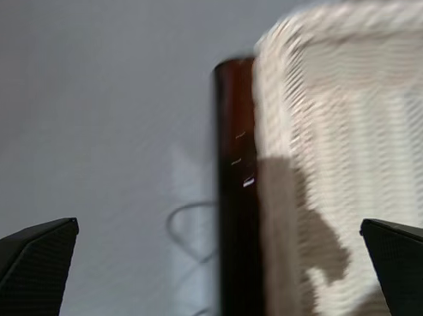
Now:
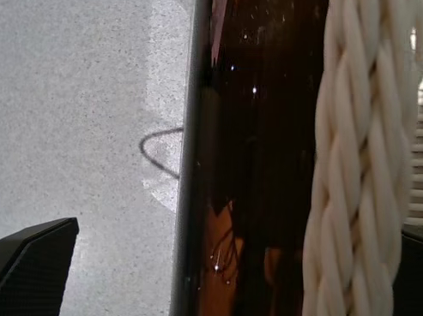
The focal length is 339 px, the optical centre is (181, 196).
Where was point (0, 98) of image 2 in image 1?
hidden
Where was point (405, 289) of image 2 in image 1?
on the gripper
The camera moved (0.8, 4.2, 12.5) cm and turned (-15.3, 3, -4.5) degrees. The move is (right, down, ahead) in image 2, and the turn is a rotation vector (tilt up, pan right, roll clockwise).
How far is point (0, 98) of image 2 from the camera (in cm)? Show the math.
Same point in image 1: hidden, so can't triangulate
Depth by eye ≈ 50.3 cm
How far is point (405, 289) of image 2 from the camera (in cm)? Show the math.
Same point in image 1: it moves with the camera, so can't triangulate
Depth by eye ≈ 8.6 cm
